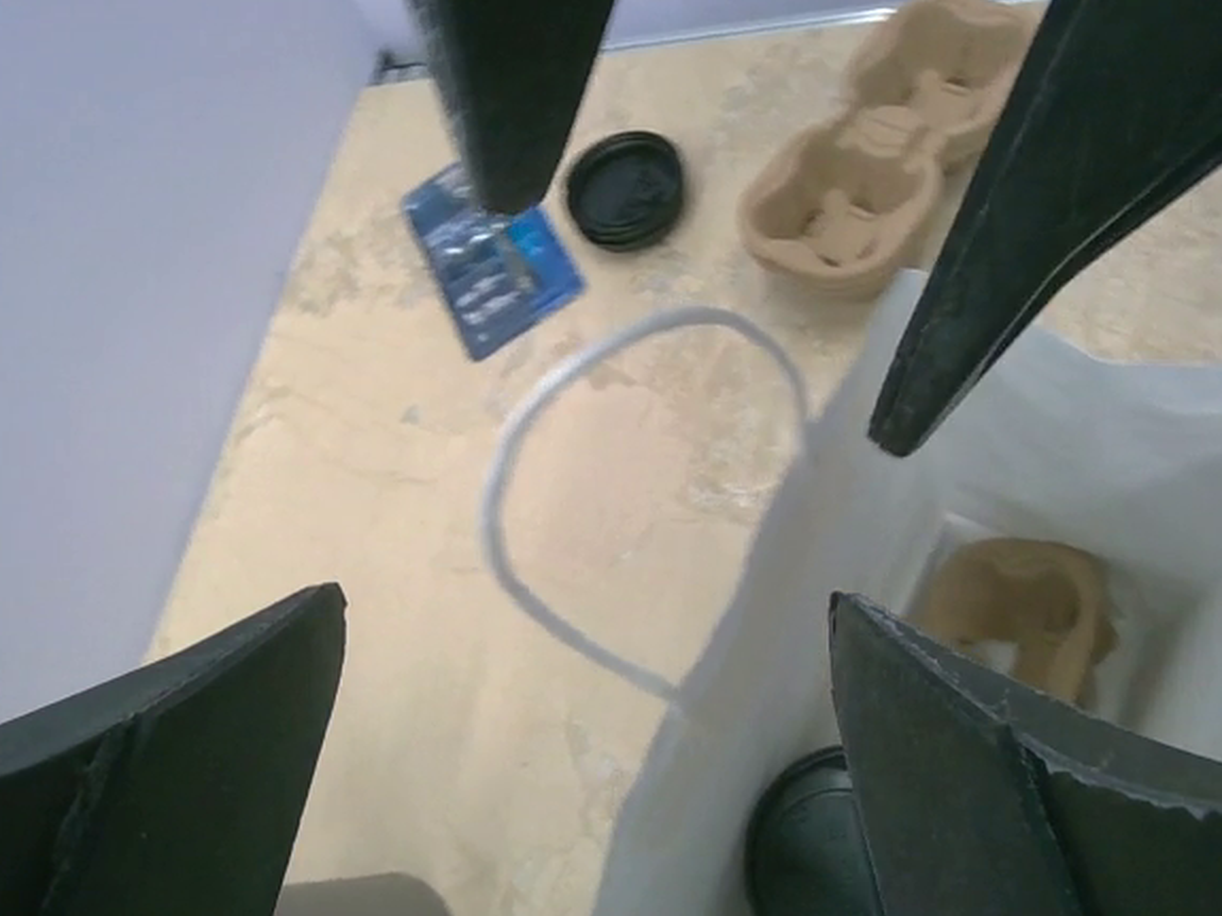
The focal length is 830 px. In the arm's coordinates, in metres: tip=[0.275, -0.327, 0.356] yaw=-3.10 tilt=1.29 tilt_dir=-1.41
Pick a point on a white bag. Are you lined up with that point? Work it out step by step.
White bag: at (1150, 466)
Spot straight below the gripper: (731, 694)
Offset right in the picture ≈ 0.121 m
Offset up in the picture ≈ 0.059 m
Picture right, in the arm's axes = (cos(yaw), sin(yaw)) = (cos(-3.10), sin(-3.10)) = (-0.999, -0.042)
Picture up, in the arm's axes = (-sin(yaw), cos(yaw)) = (0.042, -0.999)
Move = offset right · picture right + offset up · picture up = 0.121 · (-0.999, -0.042) + 0.059 · (0.042, -0.999) = (-0.118, -0.064) m
Target = tip + move = (0.275, -0.327) + (-0.118, -0.064) = (0.157, -0.391) m
Distance to move = √((-0.118)² + (-0.064)²) = 0.134 m
Lined up (within 0.02 m)? 0.134 ≥ 0.02, so no
